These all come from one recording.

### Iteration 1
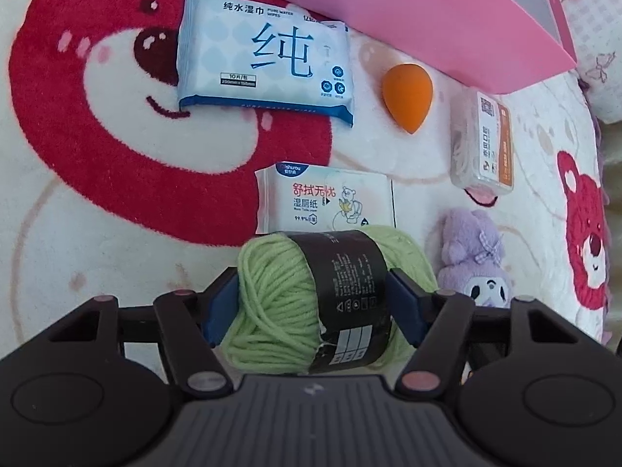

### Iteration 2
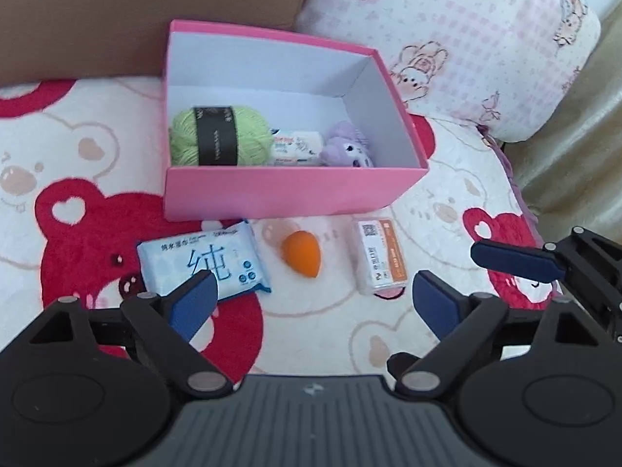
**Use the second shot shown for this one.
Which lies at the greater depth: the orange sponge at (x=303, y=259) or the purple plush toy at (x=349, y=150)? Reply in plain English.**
The purple plush toy is farther.

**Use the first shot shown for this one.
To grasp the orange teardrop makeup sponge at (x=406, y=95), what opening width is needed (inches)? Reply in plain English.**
I'd say 1.7 in.

